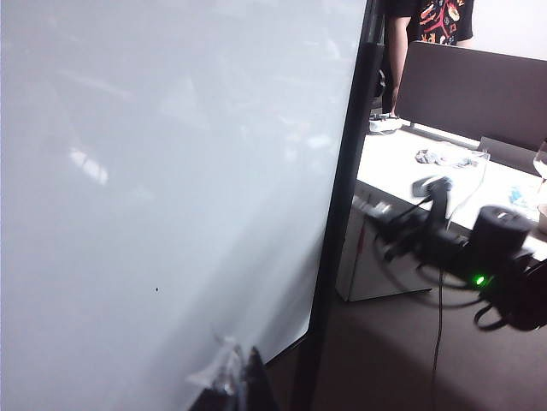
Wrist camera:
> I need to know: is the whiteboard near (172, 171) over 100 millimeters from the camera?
Yes.
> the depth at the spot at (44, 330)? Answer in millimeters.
About 315 millimeters from the camera.
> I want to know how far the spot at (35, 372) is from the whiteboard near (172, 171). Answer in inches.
Close to 7.9 inches.
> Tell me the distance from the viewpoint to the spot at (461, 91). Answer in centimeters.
Roughly 157.2 centimeters.
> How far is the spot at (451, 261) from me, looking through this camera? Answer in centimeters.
Close to 52.6 centimeters.
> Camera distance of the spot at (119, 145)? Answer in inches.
11.9 inches, roughly.
